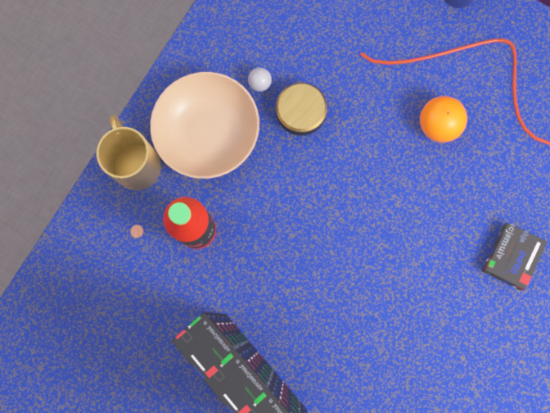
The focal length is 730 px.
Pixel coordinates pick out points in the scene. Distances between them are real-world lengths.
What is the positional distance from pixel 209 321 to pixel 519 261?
0.544 metres

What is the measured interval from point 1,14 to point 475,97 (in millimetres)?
1372

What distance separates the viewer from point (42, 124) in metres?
1.944

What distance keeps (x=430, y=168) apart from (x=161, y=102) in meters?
0.462

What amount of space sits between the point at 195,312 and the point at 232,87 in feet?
1.243

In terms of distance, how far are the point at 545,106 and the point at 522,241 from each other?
0.238 metres

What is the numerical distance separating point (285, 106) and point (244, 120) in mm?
74

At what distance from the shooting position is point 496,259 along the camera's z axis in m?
1.170

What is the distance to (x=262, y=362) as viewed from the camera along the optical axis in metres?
1.093

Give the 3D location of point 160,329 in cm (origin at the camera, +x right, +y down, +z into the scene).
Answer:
(-18.8, 20.1, 119.5)

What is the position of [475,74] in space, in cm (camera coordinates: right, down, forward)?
(33.9, -22.3, 124.7)

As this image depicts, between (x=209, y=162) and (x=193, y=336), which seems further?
(x=209, y=162)

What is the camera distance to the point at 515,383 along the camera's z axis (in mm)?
1168

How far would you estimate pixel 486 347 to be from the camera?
1178 millimetres

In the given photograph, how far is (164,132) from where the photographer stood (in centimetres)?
122.4

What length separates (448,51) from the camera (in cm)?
124.9

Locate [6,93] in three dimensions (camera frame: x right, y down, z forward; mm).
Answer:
(-728, -307, 1960)

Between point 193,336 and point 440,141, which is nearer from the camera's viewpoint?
point 193,336

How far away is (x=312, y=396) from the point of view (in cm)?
117.3

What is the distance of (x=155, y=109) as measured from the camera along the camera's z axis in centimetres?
120.4
